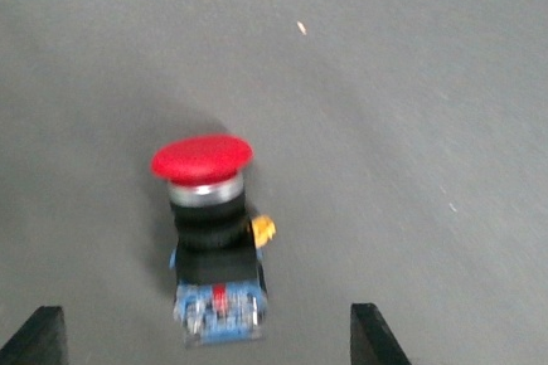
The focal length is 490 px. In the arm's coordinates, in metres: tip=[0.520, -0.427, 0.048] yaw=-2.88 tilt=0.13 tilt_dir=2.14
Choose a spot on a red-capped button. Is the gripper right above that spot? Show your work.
Red-capped button: at (211, 237)
Spot straight below the gripper: (211, 297)
Gap right in the image: about 0.000 m
Gap up in the image: about 0.025 m
Image right, in the arm's axes = (cos(yaw), sin(yaw)) = (cos(-2.88), sin(-2.88)) = (-0.966, -0.259)
Image up, in the arm's axes = (-sin(yaw), cos(yaw)) = (0.259, -0.966)
Move = gap right * image right + gap up * image up = 0.000 * (-0.966, -0.259) + 0.025 * (0.259, -0.966) = (0.006, -0.024) m
Target = tip + move = (0.520, -0.427) + (0.006, -0.024) = (0.526, -0.451) m
Length of the move = sqrt(0.006^2 + (-0.024)^2) = 0.025 m
Lined up (within 0.02 m)? 0.025 >= 0.02, so no
